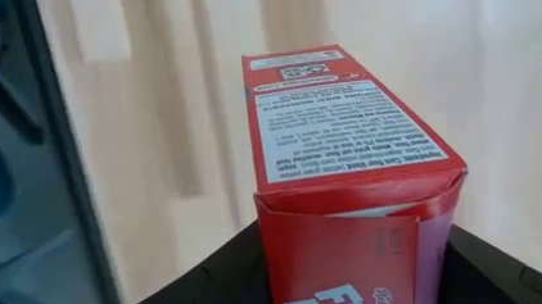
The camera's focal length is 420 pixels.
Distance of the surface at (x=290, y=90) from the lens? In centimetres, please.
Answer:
Around 12.0 centimetres.
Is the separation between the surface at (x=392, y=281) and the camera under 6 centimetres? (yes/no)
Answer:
No.
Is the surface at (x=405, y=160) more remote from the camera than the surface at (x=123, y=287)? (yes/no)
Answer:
No.
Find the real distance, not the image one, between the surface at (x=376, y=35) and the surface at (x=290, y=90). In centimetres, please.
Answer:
Around 15.8 centimetres.
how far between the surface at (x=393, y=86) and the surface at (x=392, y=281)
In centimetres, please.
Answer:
Around 20.3 centimetres.
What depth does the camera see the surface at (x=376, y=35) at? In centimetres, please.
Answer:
Around 25.6 centimetres.
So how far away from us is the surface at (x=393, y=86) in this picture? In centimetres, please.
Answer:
Around 26.3 centimetres.
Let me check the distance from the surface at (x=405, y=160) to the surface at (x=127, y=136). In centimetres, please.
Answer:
Around 24.6 centimetres.
